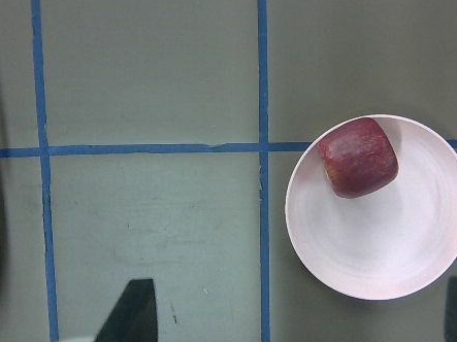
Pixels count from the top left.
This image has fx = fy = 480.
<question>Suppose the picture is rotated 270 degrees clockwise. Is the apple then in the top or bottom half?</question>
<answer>top</answer>
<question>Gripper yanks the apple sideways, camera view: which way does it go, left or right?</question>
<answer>left</answer>
